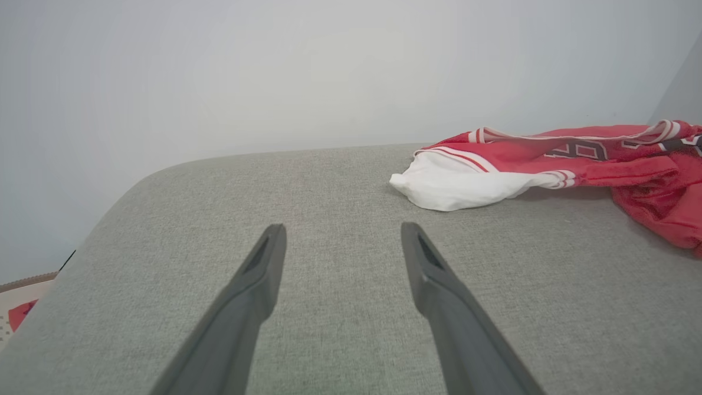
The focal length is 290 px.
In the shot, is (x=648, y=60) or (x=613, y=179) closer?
(x=613, y=179)

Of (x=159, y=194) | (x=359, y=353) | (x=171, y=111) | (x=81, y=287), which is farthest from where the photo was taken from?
(x=171, y=111)

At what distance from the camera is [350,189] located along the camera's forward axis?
0.299m

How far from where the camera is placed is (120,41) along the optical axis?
40.4 centimetres

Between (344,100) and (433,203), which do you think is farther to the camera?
(344,100)

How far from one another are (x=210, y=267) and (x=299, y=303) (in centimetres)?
8.5

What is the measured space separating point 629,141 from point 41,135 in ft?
2.745

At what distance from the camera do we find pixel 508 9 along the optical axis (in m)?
0.455

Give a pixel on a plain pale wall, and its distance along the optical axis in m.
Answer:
(265, 68), 0.466 m

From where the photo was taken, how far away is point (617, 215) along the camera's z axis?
10.03 inches

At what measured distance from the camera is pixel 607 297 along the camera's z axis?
19.6cm

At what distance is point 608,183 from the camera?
248 millimetres

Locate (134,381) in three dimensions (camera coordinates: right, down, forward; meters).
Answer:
(-0.131, 0.112, 0.173)

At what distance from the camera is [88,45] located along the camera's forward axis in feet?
1.309

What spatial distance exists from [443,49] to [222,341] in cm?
53.9

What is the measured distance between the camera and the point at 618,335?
178mm

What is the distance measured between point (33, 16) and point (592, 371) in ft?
2.331

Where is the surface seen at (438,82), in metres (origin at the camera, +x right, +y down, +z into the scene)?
(0.158, -0.209, 0.517)
